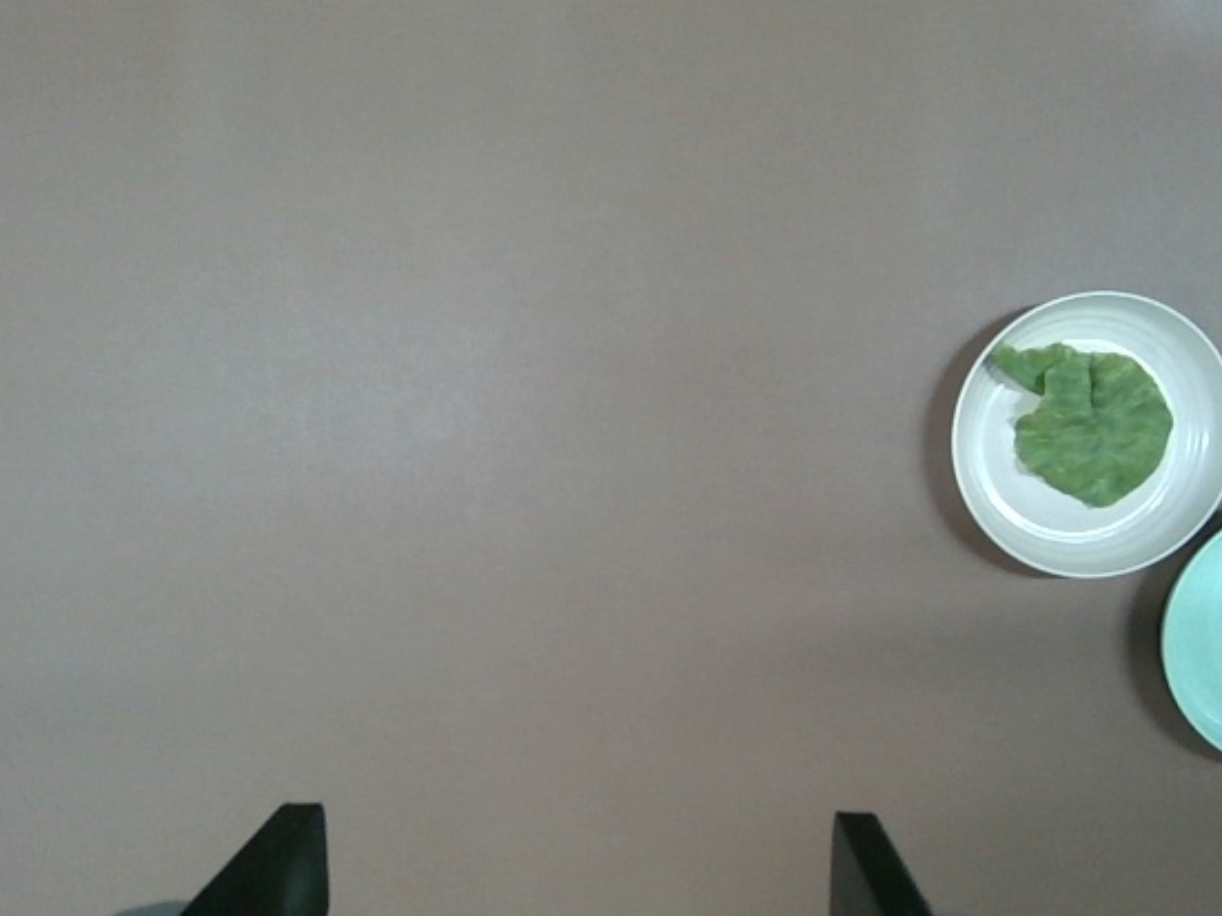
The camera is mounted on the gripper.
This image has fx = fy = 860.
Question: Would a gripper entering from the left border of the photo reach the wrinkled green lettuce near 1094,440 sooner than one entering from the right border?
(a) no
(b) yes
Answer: (a) no

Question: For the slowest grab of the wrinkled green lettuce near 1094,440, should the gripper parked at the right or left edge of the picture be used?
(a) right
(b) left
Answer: (b) left

